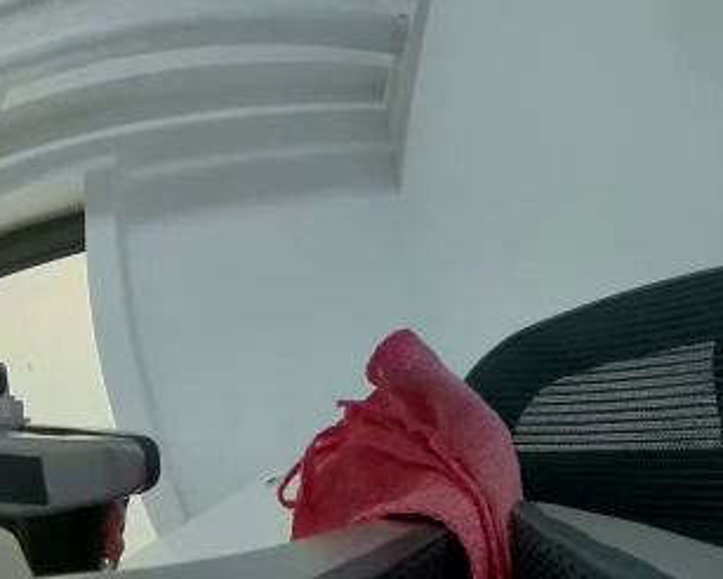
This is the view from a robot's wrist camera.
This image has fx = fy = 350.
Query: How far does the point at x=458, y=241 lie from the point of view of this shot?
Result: around 91.3 cm
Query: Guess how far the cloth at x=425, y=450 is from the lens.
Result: around 10.8 cm
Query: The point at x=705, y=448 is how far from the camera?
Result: around 8.3 cm
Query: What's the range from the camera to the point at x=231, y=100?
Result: around 126.8 cm
